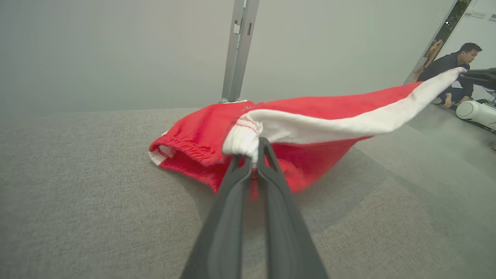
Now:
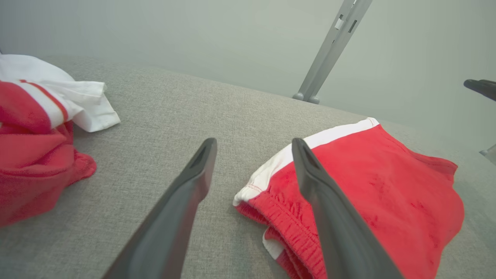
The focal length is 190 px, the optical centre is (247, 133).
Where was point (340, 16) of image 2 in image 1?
[235, 22]
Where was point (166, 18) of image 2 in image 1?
[53, 56]
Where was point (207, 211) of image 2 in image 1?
[108, 252]
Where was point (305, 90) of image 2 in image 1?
[227, 95]
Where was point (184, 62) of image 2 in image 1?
[89, 97]
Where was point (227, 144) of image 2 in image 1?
[129, 175]
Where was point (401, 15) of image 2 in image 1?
[286, 12]
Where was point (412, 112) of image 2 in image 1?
[324, 90]
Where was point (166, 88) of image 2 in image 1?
[53, 134]
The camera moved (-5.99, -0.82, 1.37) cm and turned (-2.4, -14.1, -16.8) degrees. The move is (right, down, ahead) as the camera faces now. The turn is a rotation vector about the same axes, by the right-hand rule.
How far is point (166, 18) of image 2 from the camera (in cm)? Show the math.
Same point in image 1: (53, 56)
Lens distortion: too large to triangulate
Estimated depth ≈ 50.9 cm
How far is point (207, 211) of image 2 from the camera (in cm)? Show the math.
Same point in image 1: (108, 252)
Lens distortion: too large to triangulate
Estimated depth ≈ 16.1 cm
